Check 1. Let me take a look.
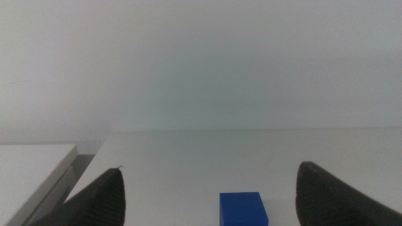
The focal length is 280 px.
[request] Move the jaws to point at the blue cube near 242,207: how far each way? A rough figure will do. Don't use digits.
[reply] Right: two inches, then down: six inches.
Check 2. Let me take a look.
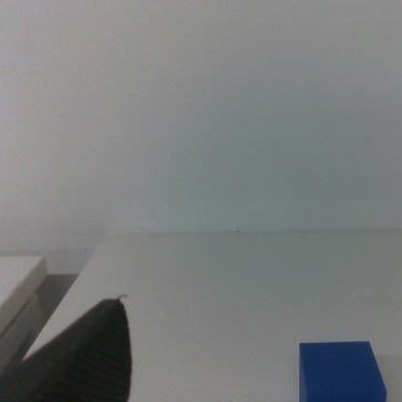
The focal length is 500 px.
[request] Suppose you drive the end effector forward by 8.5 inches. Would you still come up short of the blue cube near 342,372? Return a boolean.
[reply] False
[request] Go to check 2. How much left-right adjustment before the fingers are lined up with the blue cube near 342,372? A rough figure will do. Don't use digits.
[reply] Right: two inches.
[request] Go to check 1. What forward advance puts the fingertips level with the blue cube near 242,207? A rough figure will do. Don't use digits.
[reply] Seven inches.
